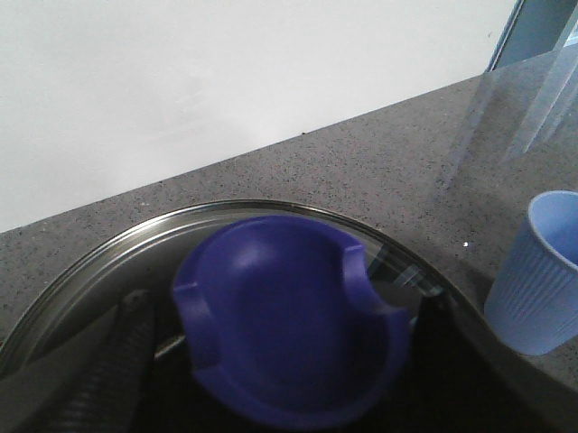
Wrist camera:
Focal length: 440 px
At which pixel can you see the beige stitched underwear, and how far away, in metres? Not in view.
